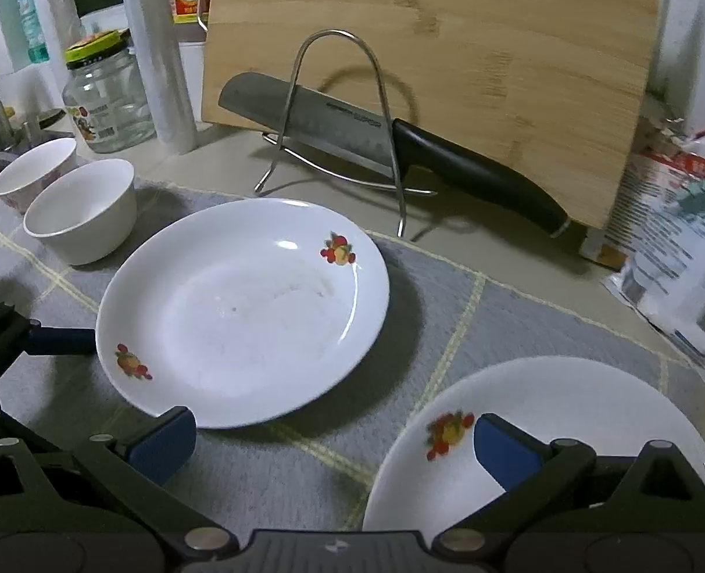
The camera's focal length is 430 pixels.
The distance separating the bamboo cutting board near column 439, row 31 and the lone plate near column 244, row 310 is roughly 22.6 cm.
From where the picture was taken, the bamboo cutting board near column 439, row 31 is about 24.9 cm away.
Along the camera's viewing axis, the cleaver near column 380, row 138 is 28.5 cm out.
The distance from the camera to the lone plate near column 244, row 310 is 26.9 cm.
